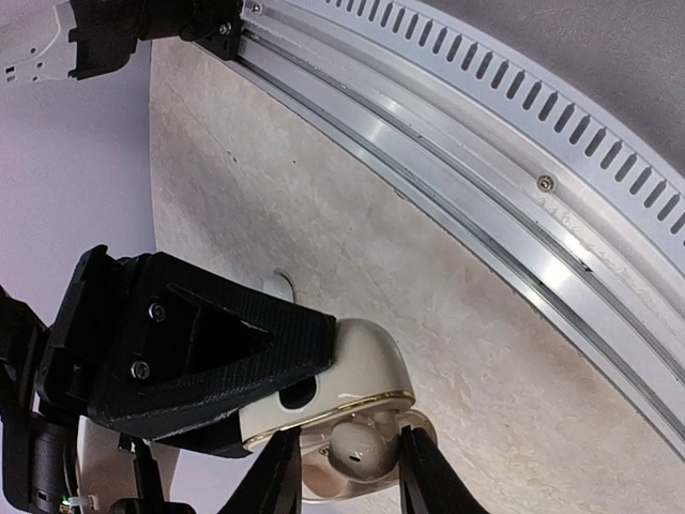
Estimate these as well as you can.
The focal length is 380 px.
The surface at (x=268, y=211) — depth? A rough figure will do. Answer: Roughly 40 centimeters
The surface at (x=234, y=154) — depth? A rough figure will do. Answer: Roughly 40 centimeters
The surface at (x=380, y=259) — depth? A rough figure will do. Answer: Roughly 32 centimeters
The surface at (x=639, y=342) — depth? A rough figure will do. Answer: Roughly 18 centimeters
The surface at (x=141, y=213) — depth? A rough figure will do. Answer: Roughly 77 centimeters
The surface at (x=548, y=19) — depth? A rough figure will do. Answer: Roughly 15 centimeters
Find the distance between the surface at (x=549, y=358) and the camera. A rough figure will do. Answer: Roughly 24 centimeters
